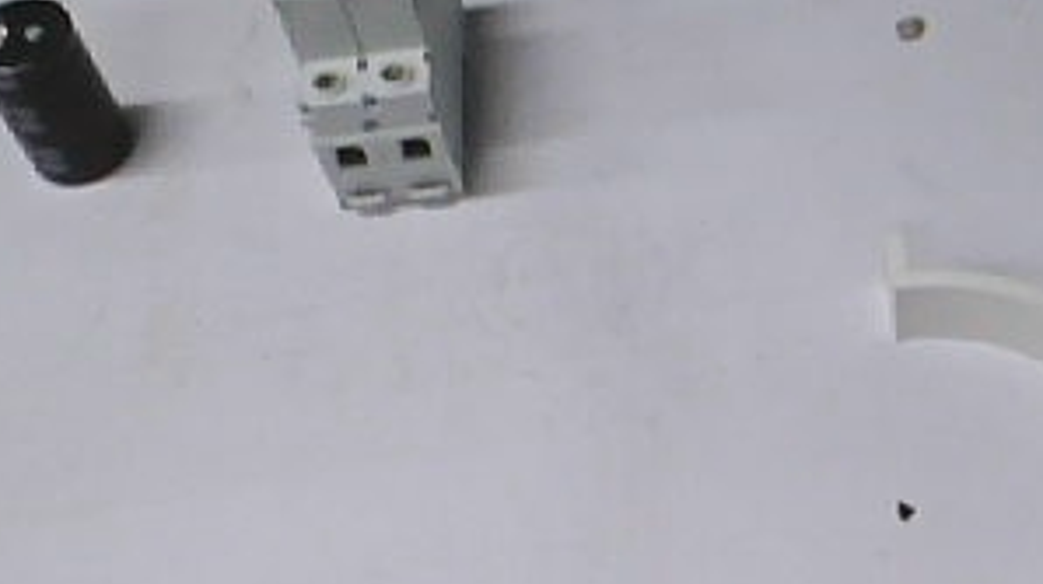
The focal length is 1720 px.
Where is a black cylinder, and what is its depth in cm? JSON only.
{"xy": [22, 47], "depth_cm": 46.5}
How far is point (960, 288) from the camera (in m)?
0.423
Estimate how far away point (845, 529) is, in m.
0.411
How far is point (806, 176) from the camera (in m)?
0.475
